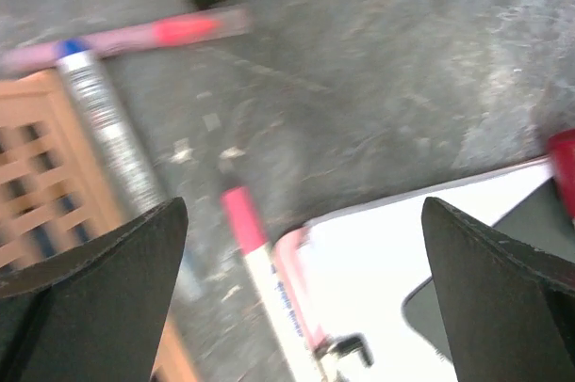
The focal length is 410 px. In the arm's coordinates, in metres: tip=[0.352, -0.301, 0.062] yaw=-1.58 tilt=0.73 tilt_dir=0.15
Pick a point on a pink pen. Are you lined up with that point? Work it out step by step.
Pink pen: pixel (181, 29)
Spot straight below the gripper: (318, 181)
Error right in the image ≈ -0.059 m
Error up in the image ≈ 0.068 m
Image right, in the arm's axes = (cos(yaw), sin(yaw)) = (cos(-1.58), sin(-1.58)) = (-0.009, -1.000)
Image up, in the arm's axes = (-sin(yaw), cos(yaw)) = (1.000, -0.009)
Move = error right × image right + error up × image up = -0.059 × (-0.009, -1.000) + 0.068 × (1.000, -0.009) = (0.069, 0.058) m
Target = tip + move = (0.352, -0.301) + (0.069, 0.058) = (0.421, -0.243) m
Distance to move = √(0.069² + 0.058²) = 0.090 m
Lined up (within 0.02 m)? 0.090 ≥ 0.02, so no
